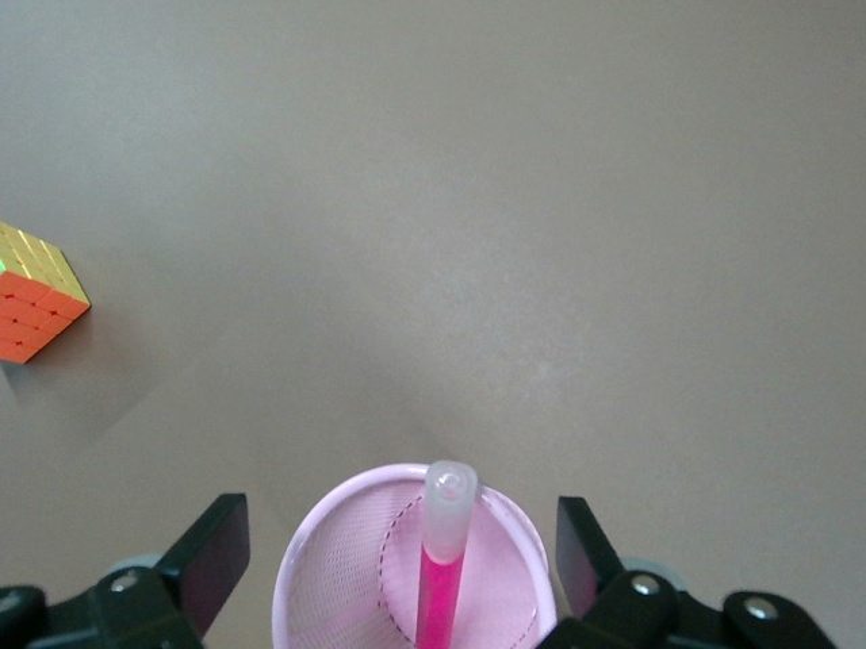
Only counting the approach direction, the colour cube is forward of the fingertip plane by 16 centimeters.
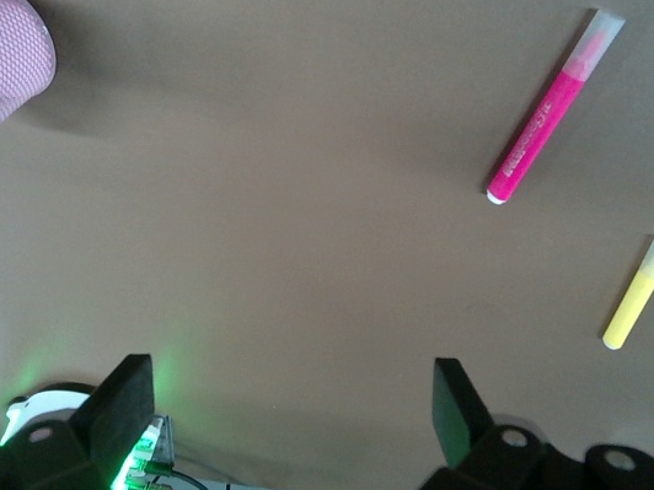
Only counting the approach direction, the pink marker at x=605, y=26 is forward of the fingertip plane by 10 centimeters.
